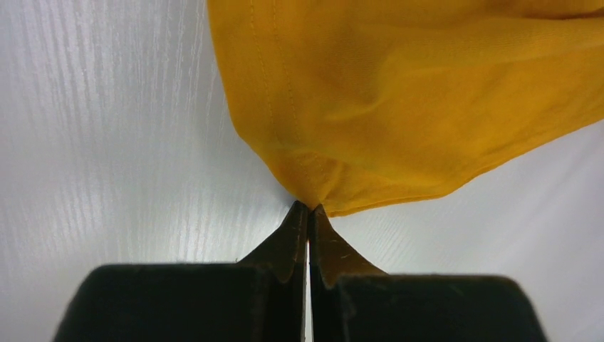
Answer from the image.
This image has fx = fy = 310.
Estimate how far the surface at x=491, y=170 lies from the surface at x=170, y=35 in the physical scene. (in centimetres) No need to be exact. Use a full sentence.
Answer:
As the crow flies, the surface at x=170, y=35 to the surface at x=491, y=170 is 16 cm.
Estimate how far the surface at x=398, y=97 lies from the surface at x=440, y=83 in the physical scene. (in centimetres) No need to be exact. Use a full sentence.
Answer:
As the crow flies, the surface at x=440, y=83 to the surface at x=398, y=97 is 2 cm.
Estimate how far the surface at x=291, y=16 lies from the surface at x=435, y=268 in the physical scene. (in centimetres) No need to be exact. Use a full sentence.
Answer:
As the crow flies, the surface at x=435, y=268 to the surface at x=291, y=16 is 18 cm.
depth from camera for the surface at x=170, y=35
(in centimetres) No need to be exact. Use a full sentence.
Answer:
Looking through the camera, the surface at x=170, y=35 is about 10 cm away.
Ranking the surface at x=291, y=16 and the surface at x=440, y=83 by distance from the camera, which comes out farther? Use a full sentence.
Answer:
From the camera's viewpoint, the farther of the surface at x=291, y=16 and the surface at x=440, y=83 is the surface at x=440, y=83.
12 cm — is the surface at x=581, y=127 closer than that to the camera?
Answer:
No.
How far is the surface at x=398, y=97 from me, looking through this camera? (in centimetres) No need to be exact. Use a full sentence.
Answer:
In this image, the depth of the surface at x=398, y=97 is roughly 13 cm.
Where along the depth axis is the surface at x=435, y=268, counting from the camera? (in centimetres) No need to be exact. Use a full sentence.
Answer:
The surface at x=435, y=268 sits 21 cm from the camera.
